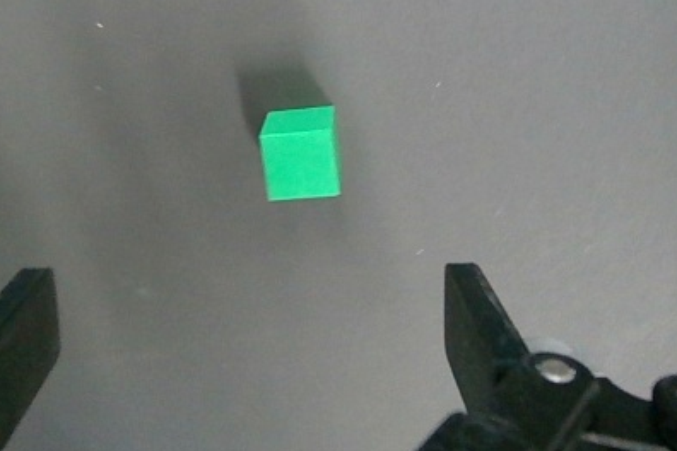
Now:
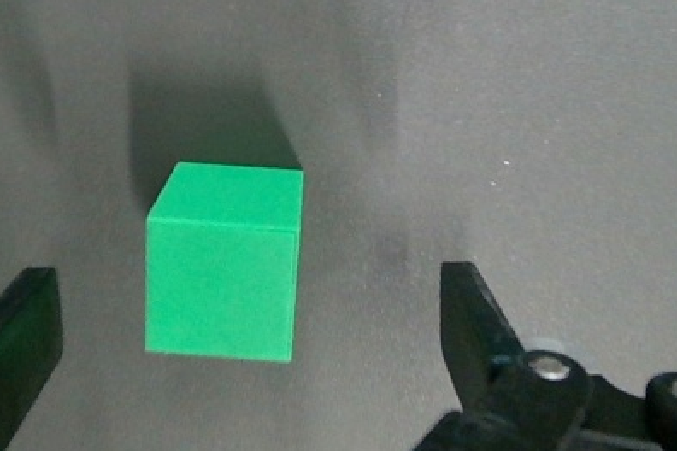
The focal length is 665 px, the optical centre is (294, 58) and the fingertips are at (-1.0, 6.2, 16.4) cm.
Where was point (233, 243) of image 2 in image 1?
[302, 141]
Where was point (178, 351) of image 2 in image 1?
[284, 198]
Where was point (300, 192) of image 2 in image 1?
[332, 115]
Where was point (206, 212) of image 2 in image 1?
[287, 130]
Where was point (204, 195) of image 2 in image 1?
[285, 123]
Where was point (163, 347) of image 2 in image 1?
[276, 197]
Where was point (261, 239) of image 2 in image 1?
[316, 137]
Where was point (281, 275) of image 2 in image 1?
[327, 152]
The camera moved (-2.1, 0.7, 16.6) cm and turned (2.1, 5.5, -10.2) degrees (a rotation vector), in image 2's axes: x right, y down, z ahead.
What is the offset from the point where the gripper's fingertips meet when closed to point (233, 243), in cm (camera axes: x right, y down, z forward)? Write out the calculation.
Match in image 1: (302, 141)
Lens distortion: small
With the camera's turn undone = (302, 141) rotated by (-2.1, -5.5, 10.2) degrees = (221, 161)
Parallax in y = 161 - 243 = -82 px
Pixels from centre = 161 - 58 = 103 px
Depth = (focal length × move down - pixels from centre × move ahead) / parallax = (665 × 0.7 - 103 × 16.6) / (-82) = (465.5 - 1709.8) / (-82) = -1244.3 / (-82) = 15.2 cm
Right of the camera = (x - centre x) × depth / focal length = (233 - 294) × 15.2 / 665 = -1.4 cm
Down from the camera = (y - centre y) × depth / focal length = (243 - 58) × 15.2 / 665 = 4.2 cm
From the fingertips = (right, down, depth) - fingertips = (-1.4, 4.2, 15.2) - (-1.0, 6.2, 16.4) = (-0.4, -2.0, -1.2) cm
Between the fingers? no
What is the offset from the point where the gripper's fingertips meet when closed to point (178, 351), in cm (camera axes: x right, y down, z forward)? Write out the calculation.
Match in image 1: (284, 198)
Lens distortion: small
With the camera's turn undone = (284, 198) rotated by (-2.1, -5.5, 10.2) degrees = (193, 215)
Parallax in y = 215 - 351 = -136 px
Pixels from centre = 215 - 58 = 157 px
Depth = (focal length × move down - pixels from centre × move ahead) / parallax = (665 × 0.7 - 157 × 16.6) / (-136) = (465.5 - 2606.2) / (-136) = -2140.7 / (-136) = 15.7 cm
Right of the camera = (x - centre x) × depth / focal length = (178 - 294) × 15.7 / 665 = -2.7 cm
Down from the camera = (y - centre y) × depth / focal length = (351 - 58) × 15.7 / 665 = 6.9 cm
From the fingertips = (right, down, depth) - fingertips = (-2.7, 6.9, 15.7) - (-1.0, 6.2, 16.4) = (-1.7, 0.7, -0.7) cm
Between the fingers? yes
